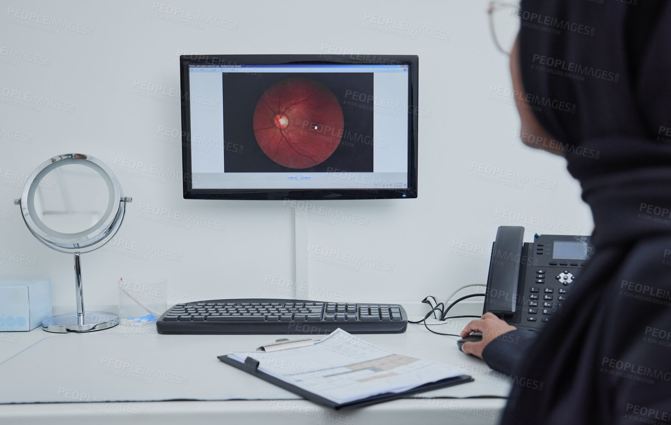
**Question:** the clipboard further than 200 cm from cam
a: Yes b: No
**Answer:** b

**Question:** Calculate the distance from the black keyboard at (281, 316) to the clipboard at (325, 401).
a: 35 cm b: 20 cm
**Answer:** a

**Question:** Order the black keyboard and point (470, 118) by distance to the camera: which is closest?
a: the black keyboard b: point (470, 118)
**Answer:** a

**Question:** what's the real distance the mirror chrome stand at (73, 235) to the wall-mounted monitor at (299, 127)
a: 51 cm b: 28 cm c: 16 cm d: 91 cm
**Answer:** a

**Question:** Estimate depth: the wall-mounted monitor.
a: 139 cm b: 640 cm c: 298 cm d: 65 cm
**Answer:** a

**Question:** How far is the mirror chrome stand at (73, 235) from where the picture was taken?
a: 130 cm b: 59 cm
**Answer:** a

